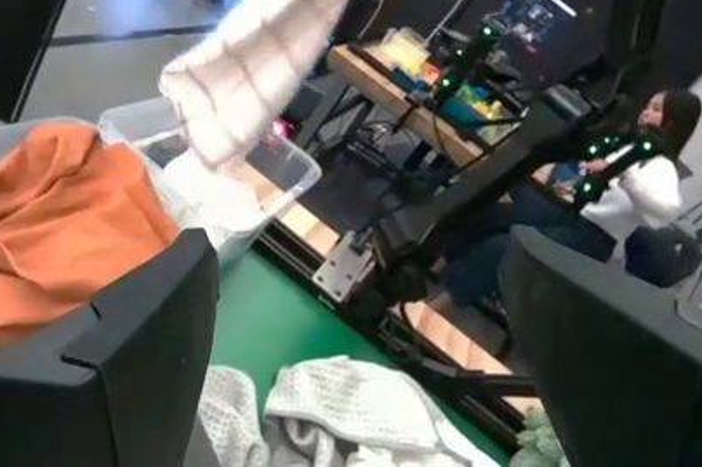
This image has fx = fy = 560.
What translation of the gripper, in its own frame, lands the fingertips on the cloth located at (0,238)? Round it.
22 centimetres left, 13 centimetres down, 25 centimetres forward

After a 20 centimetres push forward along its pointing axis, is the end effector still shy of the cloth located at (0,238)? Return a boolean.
True

